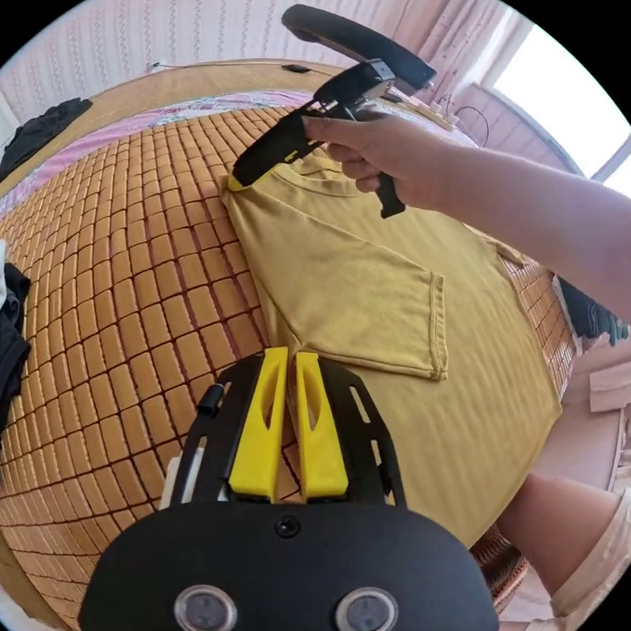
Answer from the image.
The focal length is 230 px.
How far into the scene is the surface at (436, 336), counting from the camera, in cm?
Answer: around 28.3 centimetres
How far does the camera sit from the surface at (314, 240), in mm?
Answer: around 292 millimetres
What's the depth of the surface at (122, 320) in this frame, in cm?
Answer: around 19.0 centimetres
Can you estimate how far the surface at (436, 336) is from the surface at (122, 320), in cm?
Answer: around 38.4 centimetres
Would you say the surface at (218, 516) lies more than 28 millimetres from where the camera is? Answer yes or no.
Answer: yes
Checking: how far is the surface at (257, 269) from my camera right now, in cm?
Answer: around 25.3 centimetres
